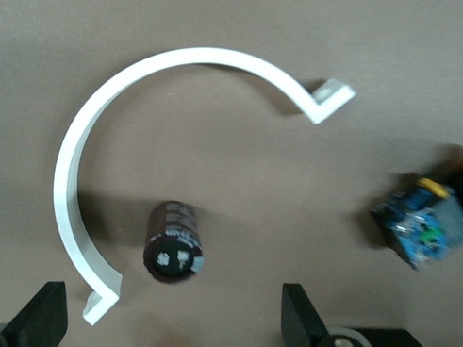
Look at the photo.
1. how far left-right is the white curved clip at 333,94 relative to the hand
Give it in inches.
Right by 3.1 inches.
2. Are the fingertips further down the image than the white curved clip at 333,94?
Yes.
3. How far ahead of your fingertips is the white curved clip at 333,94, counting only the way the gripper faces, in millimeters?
31 millimeters.
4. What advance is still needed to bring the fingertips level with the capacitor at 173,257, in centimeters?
1.6 centimeters.
